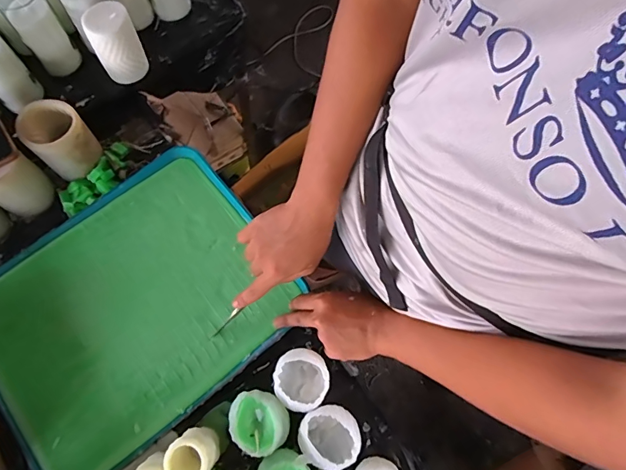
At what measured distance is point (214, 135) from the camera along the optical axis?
1.02 m

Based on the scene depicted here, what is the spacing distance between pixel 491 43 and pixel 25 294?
0.65m

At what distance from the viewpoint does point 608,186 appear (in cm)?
22.1

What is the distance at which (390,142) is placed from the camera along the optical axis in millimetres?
379

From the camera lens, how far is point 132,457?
53.9 centimetres

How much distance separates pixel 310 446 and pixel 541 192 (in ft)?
1.34

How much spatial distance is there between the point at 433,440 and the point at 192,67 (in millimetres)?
1107

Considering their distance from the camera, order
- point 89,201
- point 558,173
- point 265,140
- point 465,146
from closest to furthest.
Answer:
point 558,173
point 465,146
point 89,201
point 265,140

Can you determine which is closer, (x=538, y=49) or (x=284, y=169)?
(x=538, y=49)

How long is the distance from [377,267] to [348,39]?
0.23 meters

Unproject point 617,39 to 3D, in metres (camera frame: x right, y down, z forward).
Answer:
(0.139, -0.090, 0.208)

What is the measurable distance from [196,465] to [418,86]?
18.17 inches

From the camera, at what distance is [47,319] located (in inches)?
22.68

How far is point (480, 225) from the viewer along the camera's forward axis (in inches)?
12.40

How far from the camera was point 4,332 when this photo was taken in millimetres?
559

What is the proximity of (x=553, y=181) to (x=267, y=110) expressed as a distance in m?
1.31

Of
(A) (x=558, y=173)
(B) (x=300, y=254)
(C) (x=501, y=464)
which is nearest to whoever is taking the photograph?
(A) (x=558, y=173)

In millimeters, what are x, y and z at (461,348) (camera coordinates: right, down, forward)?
(142, 109, 421)

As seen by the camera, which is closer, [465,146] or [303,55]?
[465,146]

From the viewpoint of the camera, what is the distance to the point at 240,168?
3.935ft

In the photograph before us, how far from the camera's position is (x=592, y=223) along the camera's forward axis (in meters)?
0.24

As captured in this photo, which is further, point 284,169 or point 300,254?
point 284,169

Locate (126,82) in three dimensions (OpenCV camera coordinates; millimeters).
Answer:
(-306, -250, 656)
